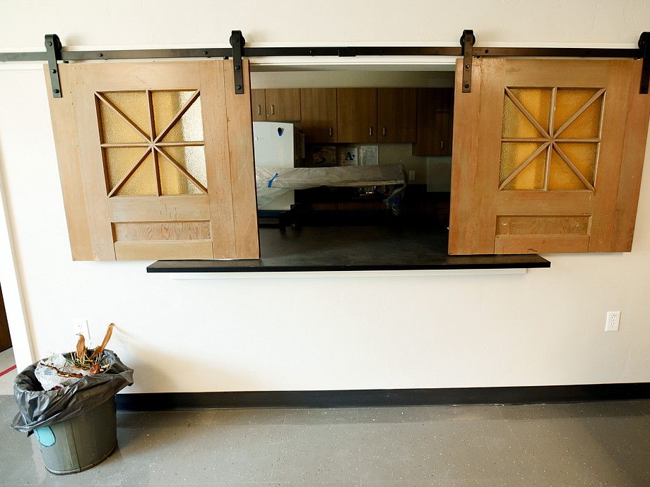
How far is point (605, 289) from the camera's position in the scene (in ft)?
6.36

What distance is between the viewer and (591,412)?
2.00 metres

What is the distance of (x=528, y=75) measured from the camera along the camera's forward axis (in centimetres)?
167

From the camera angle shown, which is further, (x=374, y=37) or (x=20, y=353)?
(x=20, y=353)

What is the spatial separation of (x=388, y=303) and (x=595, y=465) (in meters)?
1.19

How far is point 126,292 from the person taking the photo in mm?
2078

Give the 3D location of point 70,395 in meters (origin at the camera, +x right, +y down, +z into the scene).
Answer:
(-1.08, 0.65, 1.72)

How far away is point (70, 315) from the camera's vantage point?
213cm

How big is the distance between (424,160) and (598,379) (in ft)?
10.5

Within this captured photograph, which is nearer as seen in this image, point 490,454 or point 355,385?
point 490,454

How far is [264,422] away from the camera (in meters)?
2.08

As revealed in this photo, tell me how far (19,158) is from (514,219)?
2.43 meters

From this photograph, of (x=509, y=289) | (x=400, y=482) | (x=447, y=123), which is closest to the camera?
(x=400, y=482)

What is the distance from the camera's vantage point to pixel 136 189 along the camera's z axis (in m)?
1.92

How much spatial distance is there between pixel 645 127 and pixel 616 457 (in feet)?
5.12

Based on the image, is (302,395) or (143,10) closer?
(143,10)

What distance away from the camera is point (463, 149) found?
1.75m

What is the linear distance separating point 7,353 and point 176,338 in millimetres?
1701

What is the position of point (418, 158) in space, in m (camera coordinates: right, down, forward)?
(1.18, -1.06, 4.68)

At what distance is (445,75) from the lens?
4.32 metres

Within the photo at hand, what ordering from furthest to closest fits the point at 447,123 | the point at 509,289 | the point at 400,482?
the point at 447,123
the point at 509,289
the point at 400,482

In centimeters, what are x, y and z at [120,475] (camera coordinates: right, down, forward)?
(-91, 105, 180)

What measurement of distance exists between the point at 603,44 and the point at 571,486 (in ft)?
6.52
